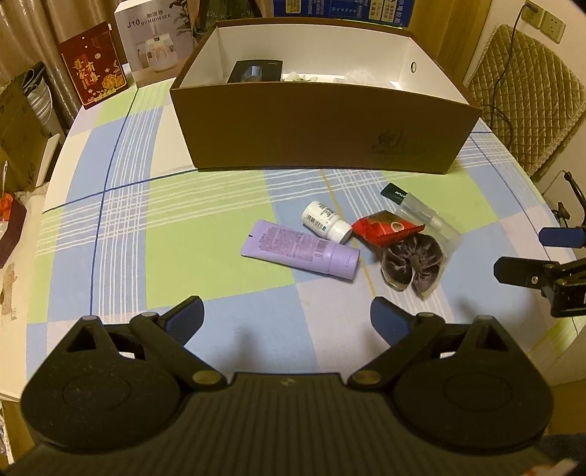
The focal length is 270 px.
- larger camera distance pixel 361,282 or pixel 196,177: Pixel 196,177
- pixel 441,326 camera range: 3.2 in
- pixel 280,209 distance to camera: 11.8 in
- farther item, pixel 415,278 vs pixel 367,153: Pixel 367,153
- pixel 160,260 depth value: 10.4 in
